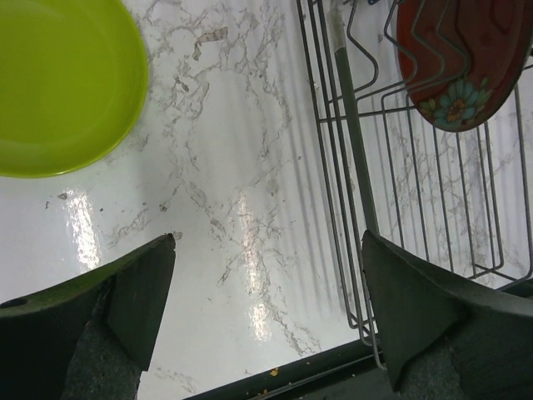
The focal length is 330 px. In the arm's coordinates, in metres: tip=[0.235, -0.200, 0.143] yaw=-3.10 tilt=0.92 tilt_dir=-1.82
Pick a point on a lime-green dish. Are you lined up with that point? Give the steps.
Lime-green dish: pixel (75, 68)
Where the gripper would land, going straight down: (213, 222)
Offset right in the picture ≈ -0.099 m
Offset up in the picture ≈ 0.113 m
Picture right, in the arm's axes = (cos(yaw), sin(yaw)) = (cos(-3.10), sin(-3.10)) = (-0.999, -0.042)
Picture up, in the arm's axes = (-sin(yaw), cos(yaw)) = (0.042, -0.999)
Move = offset right × picture right + offset up × picture up = -0.099 × (-0.999, -0.042) + 0.113 × (0.042, -0.999) = (0.104, -0.109) m
New position = tip + move = (0.235, -0.200) + (0.104, -0.109) = (0.339, -0.309) m
Distance to move = √(0.104² + (-0.109)²) = 0.151 m
Lined up (within 0.02 m)? 0.151 ≥ 0.02, so no
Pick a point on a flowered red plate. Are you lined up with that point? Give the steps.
Flowered red plate: pixel (469, 46)
Where the gripper would land, going straight down: (213, 222)
Offset right in the picture ≈ 0.175 m
Offset up in the picture ≈ 0.132 m
Picture right, in the arm's axes = (cos(yaw), sin(yaw)) = (cos(-3.10), sin(-3.10)) = (-0.999, -0.042)
Picture up, in the arm's axes = (-sin(yaw), cos(yaw)) = (0.042, -0.999)
Move = offset right × picture right + offset up × picture up = 0.175 × (-0.999, -0.042) + 0.132 × (0.042, -0.999) = (-0.169, -0.139) m
New position = tip + move = (0.235, -0.200) + (-0.169, -0.139) = (0.066, -0.339) m
Distance to move = √((-0.169)² + (-0.139)²) = 0.219 m
Lined up (within 0.02 m)? 0.219 ≥ 0.02, so no
